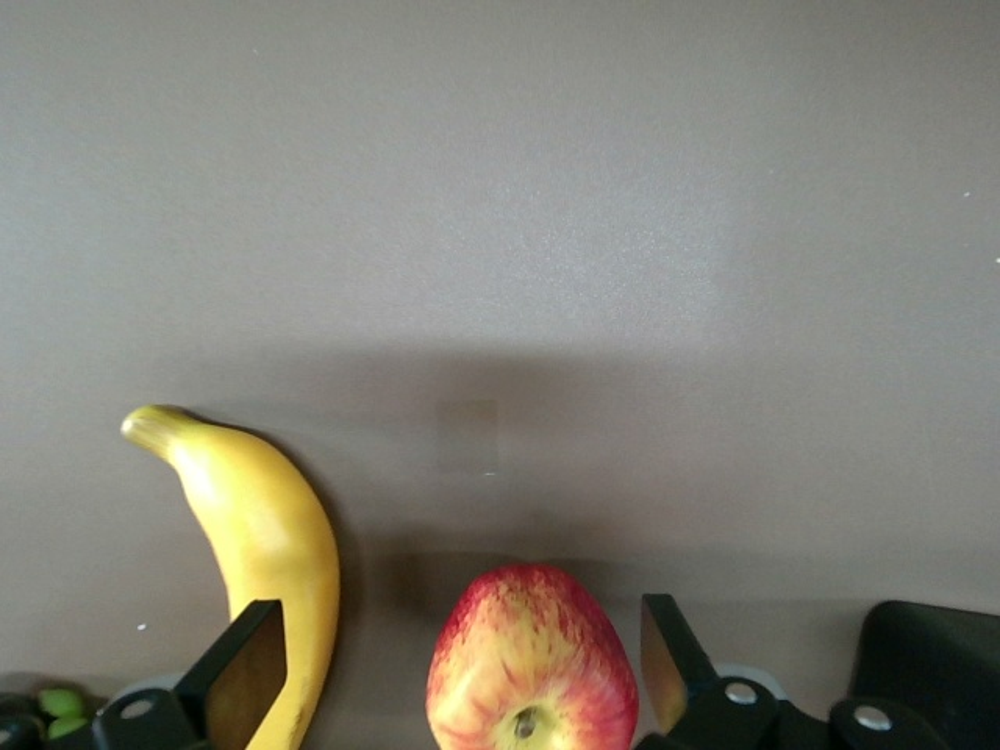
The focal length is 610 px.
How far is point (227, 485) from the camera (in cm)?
21.3
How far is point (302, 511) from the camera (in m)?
0.218
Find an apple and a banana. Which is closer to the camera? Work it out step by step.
Apple: at (528, 664), depth ≈ 18.4 cm
Banana: at (258, 511), depth ≈ 21.1 cm
Comparison: 18.4 < 21.1
Answer: apple
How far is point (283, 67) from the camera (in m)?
0.221
